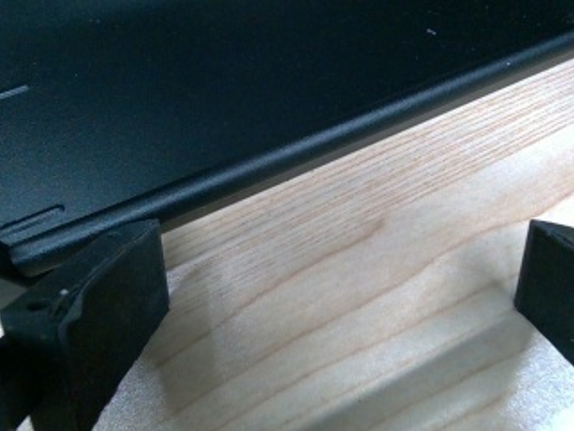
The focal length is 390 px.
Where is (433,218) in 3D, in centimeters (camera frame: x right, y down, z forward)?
(5.5, 0.1, 14.3)

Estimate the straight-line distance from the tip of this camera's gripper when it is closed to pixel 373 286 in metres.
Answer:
0.032

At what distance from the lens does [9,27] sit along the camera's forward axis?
172mm

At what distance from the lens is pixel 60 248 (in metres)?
0.122

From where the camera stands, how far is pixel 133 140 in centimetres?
14.2

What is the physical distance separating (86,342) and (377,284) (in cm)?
9.4

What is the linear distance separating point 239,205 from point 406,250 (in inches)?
2.53

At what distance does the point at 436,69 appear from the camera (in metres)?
0.143

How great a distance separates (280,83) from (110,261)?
9.7cm

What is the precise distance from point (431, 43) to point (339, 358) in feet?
0.398

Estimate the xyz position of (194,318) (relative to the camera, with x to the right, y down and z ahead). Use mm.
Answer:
(-31, 35, 133)

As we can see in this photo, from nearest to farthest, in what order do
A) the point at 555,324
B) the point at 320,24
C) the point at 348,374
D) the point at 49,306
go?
the point at 49,306, the point at 555,324, the point at 348,374, the point at 320,24

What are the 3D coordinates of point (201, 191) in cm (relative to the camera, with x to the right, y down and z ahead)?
(-2.8, -0.8, 12.9)

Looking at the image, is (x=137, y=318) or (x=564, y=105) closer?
(x=137, y=318)

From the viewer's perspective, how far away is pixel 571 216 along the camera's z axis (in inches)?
5.49

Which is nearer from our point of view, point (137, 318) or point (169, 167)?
point (137, 318)

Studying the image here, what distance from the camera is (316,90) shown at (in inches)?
5.64

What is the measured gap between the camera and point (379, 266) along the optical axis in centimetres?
13.7

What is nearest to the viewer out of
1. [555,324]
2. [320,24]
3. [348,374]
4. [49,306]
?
[49,306]

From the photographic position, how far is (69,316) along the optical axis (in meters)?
0.064

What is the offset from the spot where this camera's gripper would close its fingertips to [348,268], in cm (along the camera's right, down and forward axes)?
(0.8, 1.1, 2.5)

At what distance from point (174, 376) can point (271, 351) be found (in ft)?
0.104

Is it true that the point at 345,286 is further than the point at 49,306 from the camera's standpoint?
Yes

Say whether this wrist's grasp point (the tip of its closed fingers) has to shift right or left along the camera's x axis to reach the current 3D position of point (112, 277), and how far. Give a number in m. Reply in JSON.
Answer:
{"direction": "left", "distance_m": 0.048}

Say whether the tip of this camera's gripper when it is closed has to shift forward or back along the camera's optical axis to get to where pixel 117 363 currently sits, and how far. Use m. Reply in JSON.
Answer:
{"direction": "back", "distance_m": 0.035}

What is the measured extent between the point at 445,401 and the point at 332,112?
4.01 inches

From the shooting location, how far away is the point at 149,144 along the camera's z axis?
0.462 ft
